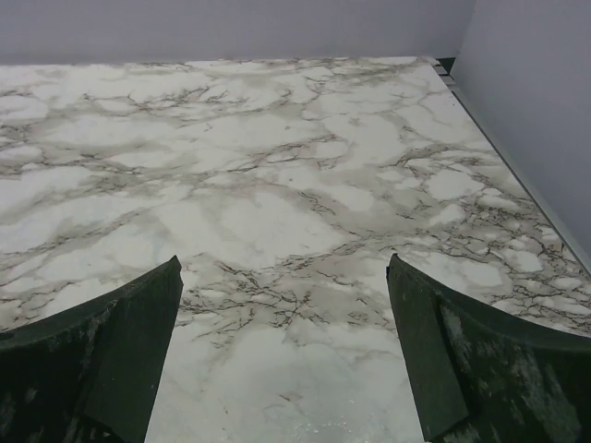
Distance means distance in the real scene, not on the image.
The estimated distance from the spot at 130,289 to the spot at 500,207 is 33 cm.
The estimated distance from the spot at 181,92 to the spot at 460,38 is 41 cm.
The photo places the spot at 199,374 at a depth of 23 cm.
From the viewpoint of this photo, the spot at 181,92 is 45 cm away.
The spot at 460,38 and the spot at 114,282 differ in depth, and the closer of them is the spot at 114,282.
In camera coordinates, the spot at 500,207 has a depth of 34 cm.
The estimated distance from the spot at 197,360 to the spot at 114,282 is 9 cm.
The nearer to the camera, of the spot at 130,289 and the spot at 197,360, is the spot at 130,289.
